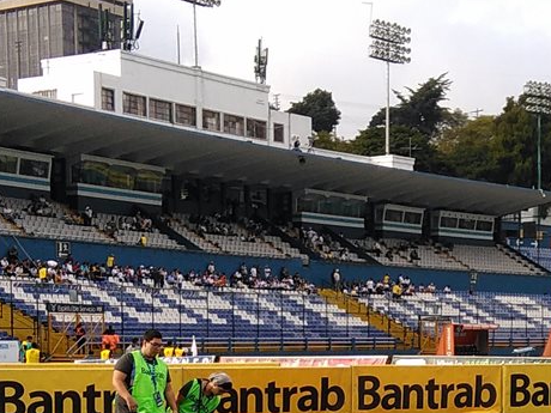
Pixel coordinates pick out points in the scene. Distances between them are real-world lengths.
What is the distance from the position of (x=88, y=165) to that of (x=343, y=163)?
1242 cm

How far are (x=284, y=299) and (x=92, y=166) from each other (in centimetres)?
1059

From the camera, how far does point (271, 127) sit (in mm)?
71318

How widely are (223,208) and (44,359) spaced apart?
984 inches

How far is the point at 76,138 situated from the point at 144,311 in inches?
414

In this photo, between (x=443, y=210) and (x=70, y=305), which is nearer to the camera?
(x=70, y=305)

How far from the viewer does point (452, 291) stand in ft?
203

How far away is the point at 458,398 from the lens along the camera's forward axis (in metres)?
21.6

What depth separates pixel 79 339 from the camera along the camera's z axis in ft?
133

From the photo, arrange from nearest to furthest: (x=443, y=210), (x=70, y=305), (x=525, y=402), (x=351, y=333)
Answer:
(x=525, y=402), (x=70, y=305), (x=351, y=333), (x=443, y=210)

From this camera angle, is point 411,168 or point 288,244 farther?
point 411,168

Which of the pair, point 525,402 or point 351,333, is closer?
point 525,402

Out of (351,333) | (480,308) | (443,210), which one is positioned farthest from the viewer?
(443,210)

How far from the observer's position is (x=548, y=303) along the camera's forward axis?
6520 centimetres

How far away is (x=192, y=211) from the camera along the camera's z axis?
60.5 m

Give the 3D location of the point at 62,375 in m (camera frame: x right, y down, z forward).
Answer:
(-3.10, 2.48, 19.00)

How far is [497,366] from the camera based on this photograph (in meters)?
21.7

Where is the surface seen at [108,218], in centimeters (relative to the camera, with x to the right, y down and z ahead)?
(-707, 49, 5462)

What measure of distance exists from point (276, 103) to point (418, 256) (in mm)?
16450

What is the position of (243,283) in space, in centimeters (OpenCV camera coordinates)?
(-129, 319, 5298)

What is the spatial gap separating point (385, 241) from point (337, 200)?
3.91 metres

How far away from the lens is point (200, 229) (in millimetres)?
57628

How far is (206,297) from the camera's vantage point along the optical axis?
4777 centimetres
